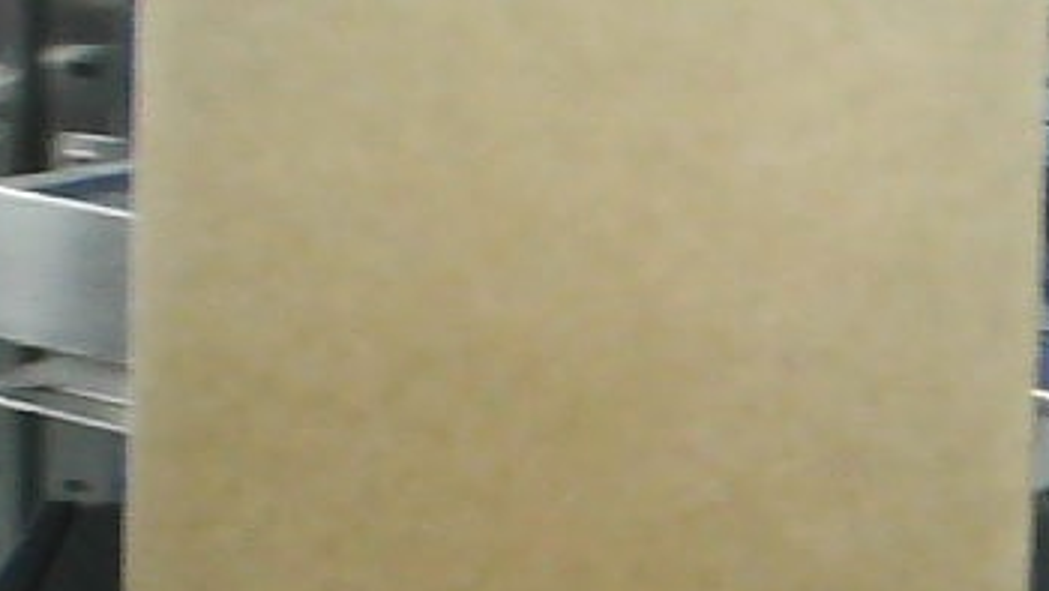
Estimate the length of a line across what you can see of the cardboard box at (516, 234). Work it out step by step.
Actual size ≈ 4.7 cm
Edge pixels: (137, 227), (1042, 245)
Size in the image = √((1042 − 137)² + (245 − 227)²) = 905 px
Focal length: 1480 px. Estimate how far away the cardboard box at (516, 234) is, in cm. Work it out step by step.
Distance = focal length × actual size / size in the image = 1480 × 4.7 / 905 = 7.7 cm
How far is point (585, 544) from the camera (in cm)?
7.7
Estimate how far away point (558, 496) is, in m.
0.076
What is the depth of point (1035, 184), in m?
0.077
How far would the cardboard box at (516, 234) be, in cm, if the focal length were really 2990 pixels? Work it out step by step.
Distance = focal length × actual size / size in the image = 2990 × 4.7 / 905 = 15.5 cm
